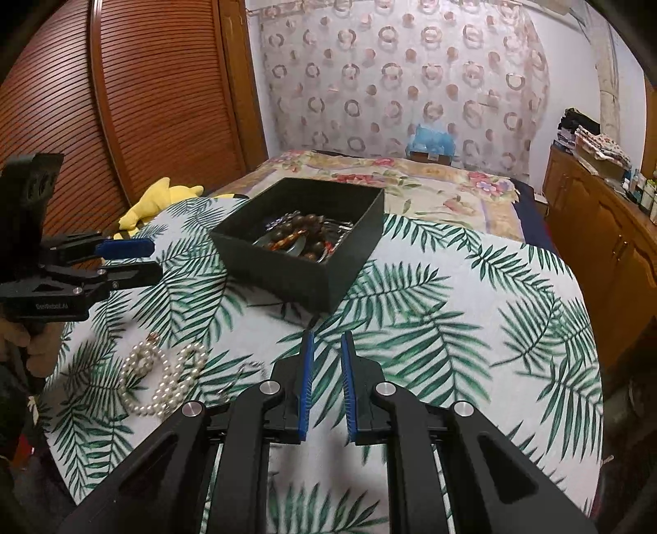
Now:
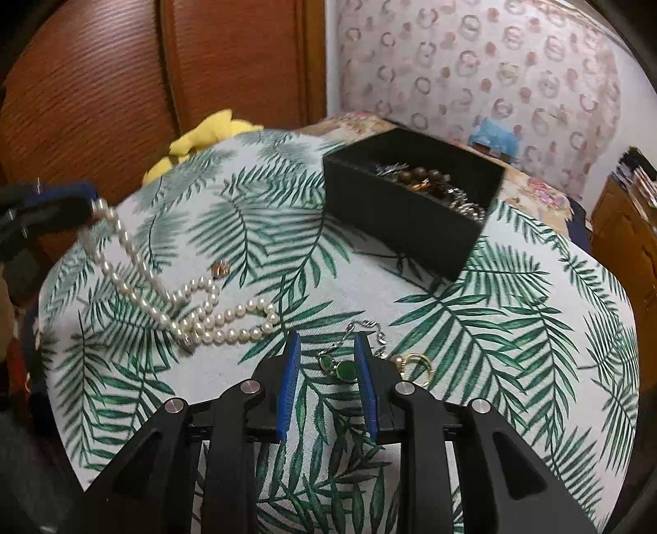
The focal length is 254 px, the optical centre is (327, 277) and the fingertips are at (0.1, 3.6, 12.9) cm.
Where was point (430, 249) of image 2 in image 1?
[300, 292]
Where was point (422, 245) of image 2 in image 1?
[295, 290]
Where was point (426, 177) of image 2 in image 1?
[303, 223]
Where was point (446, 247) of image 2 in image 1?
[310, 288]
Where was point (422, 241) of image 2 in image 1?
[293, 287]
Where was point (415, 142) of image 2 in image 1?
[300, 189]
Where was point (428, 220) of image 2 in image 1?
[288, 271]
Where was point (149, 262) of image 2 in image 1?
[107, 338]
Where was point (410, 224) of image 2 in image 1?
[278, 276]
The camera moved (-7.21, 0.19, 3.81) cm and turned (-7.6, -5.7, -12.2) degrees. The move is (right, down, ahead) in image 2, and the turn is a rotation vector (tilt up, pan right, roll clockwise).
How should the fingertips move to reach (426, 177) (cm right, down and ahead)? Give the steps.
Same point in image 1: (303, 223)
Lens distortion: too large to triangulate
Depth by eye ≈ 20.0 cm
Right of the camera ≈ 8.8 cm
Down from the camera ≈ -8.8 cm
Offset = (right, down, depth) − fingertips = (8.8, -8.8, 20.0) − (0.1, 3.6, 12.9) = (8.7, -12.4, 7.1) cm
Would closing now pinch that exact spot? no
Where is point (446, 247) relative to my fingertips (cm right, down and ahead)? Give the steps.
Same point in image 1: (310, 288)
Lens distortion: too large to triangulate
Depth by eye ≈ 15.3 cm
Right of the camera ≈ 7.9 cm
Down from the camera ≈ -2.0 cm
Offset = (right, down, depth) − fingertips = (7.9, -2.0, 15.3) − (0.1, 3.6, 12.9) = (7.8, -5.6, 2.4) cm
Would closing now pinch that exact spot? no
